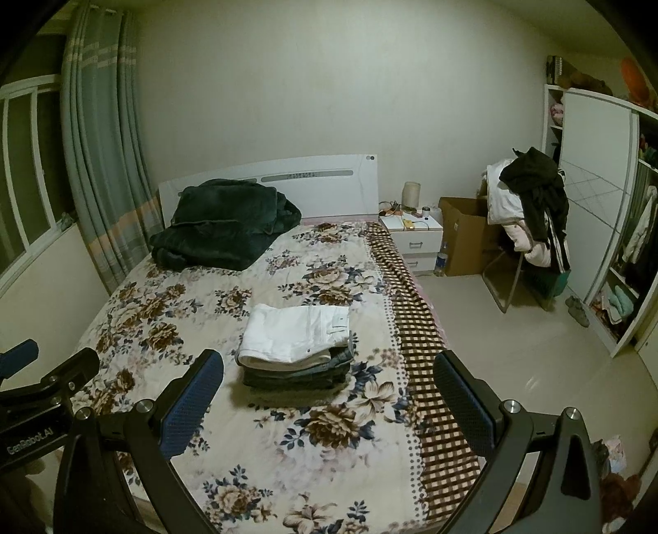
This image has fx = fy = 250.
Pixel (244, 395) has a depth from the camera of 0.698 m.
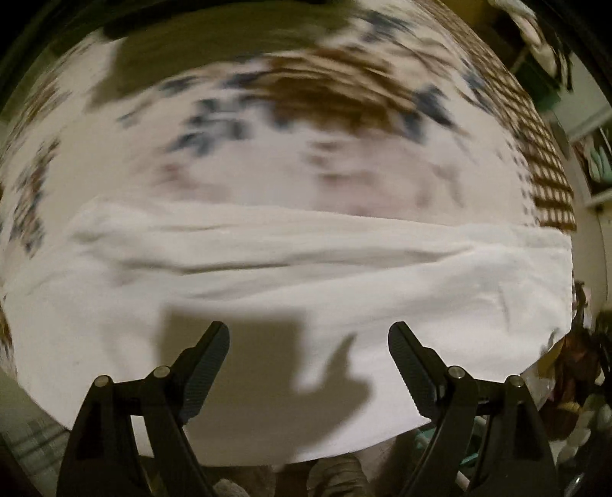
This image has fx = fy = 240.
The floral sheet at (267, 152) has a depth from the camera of 0.137 m.
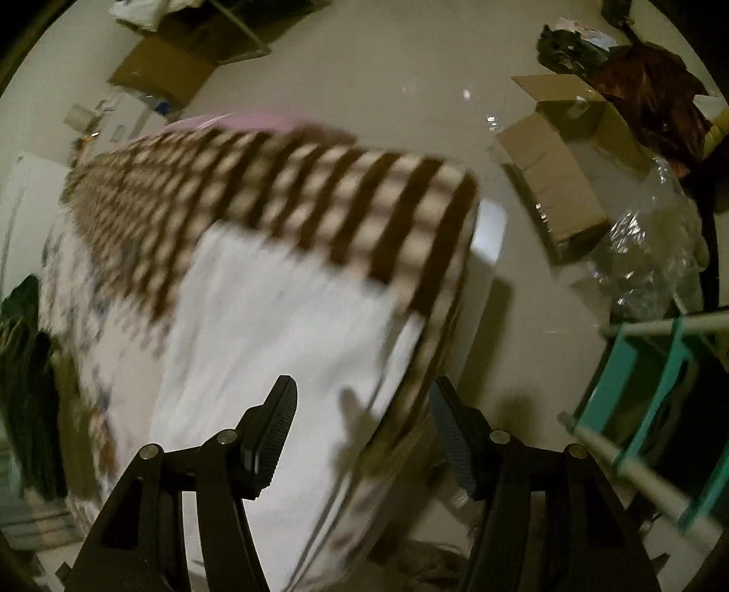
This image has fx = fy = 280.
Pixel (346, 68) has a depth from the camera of 0.636 m.
